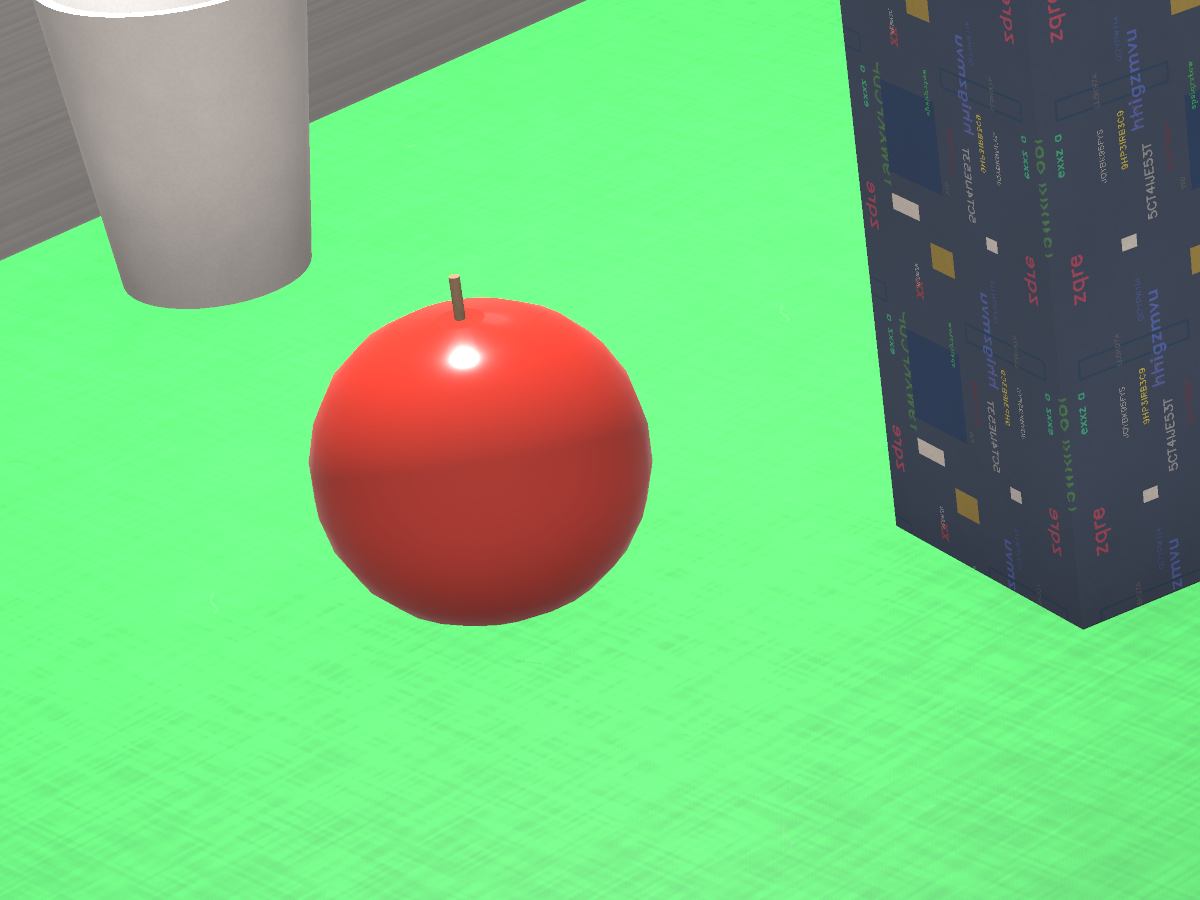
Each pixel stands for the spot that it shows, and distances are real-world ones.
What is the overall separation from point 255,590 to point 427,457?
0.289 ft

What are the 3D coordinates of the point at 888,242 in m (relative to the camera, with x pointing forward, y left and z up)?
(1.165, -0.063, 0.046)

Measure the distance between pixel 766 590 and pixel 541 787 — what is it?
3.71 inches

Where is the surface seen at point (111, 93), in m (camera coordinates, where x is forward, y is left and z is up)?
(1.337, 0.123, 0.090)

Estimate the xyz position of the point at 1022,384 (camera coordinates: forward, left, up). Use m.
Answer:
(1.136, -0.090, 0.014)

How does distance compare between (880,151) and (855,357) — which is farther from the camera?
(855,357)

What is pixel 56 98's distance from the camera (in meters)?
1.634

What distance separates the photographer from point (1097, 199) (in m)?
1.112

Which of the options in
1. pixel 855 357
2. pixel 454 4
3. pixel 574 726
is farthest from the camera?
pixel 454 4

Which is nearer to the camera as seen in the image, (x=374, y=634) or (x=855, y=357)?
(x=374, y=634)

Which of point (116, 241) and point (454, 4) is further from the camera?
point (454, 4)

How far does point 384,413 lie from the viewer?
115.0 cm

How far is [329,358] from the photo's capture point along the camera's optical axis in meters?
1.329

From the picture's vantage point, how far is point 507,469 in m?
1.142

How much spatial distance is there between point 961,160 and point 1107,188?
3.4 cm

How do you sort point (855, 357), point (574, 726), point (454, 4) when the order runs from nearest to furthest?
point (574, 726) → point (855, 357) → point (454, 4)

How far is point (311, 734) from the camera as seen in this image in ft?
3.766

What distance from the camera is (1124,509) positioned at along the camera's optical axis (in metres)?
1.143

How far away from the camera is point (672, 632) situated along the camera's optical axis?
1171 mm

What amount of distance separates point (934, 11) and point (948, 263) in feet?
0.195

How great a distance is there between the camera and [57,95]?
1.634m

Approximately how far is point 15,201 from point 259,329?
0.987ft

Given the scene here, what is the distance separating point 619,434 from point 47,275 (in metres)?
0.287
